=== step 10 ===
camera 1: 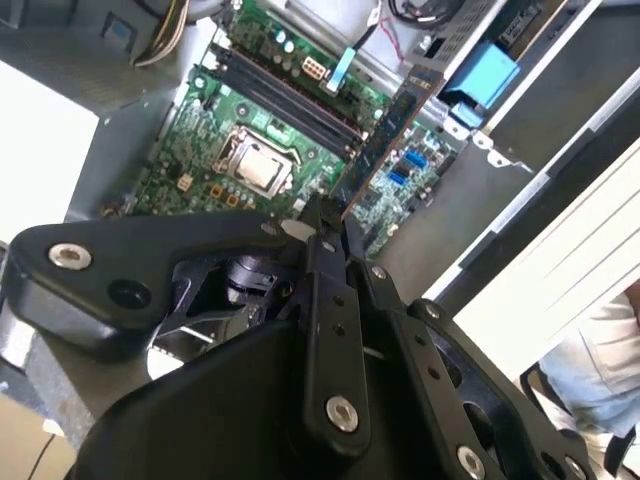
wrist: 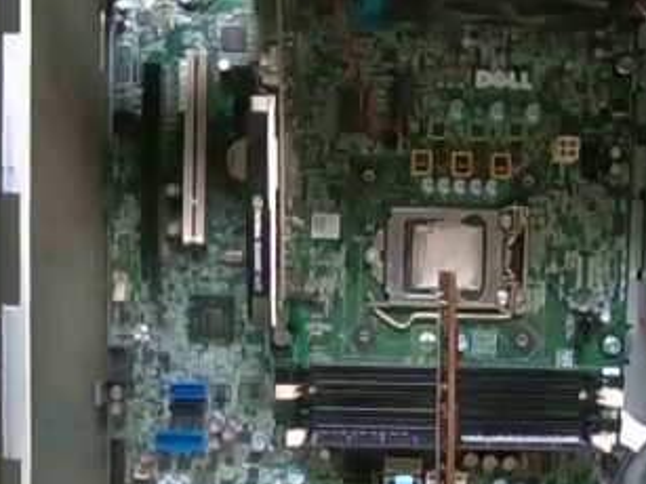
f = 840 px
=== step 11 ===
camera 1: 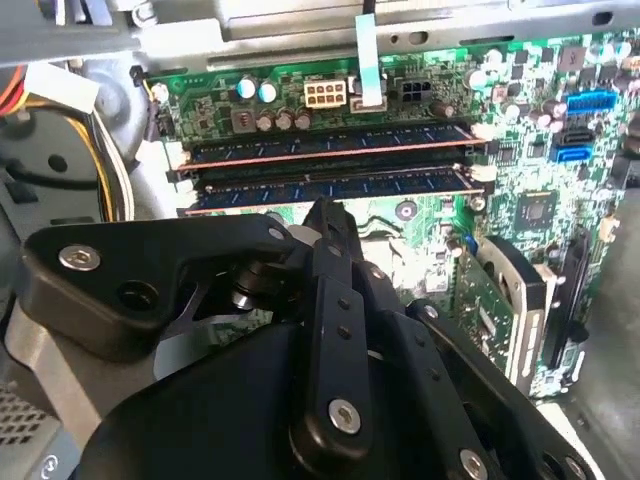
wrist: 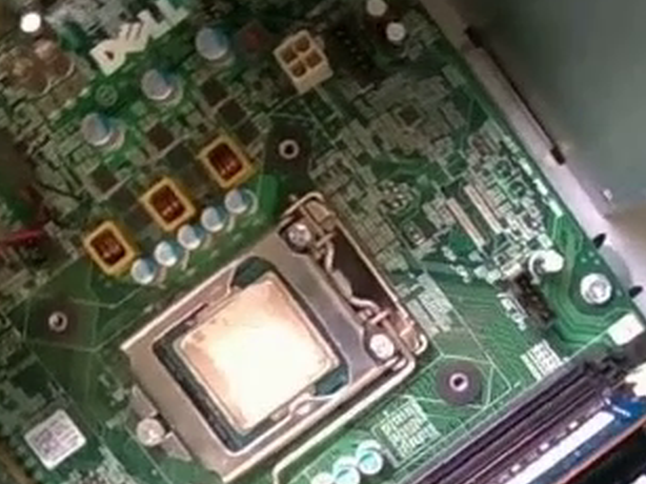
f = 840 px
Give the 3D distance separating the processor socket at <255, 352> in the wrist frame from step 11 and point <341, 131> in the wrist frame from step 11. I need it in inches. Approximately 2.4 inches
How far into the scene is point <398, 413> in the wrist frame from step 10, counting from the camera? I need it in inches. Approximately 15.1 inches
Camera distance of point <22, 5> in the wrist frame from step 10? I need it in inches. Approximately 9.9 inches
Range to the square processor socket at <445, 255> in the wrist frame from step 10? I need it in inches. Approximately 15.3 inches
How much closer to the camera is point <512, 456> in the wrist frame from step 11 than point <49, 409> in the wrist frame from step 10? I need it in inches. 4.7 inches
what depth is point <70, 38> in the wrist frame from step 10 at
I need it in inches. Approximately 14.3 inches
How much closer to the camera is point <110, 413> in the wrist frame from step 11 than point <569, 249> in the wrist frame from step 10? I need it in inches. 6.8 inches
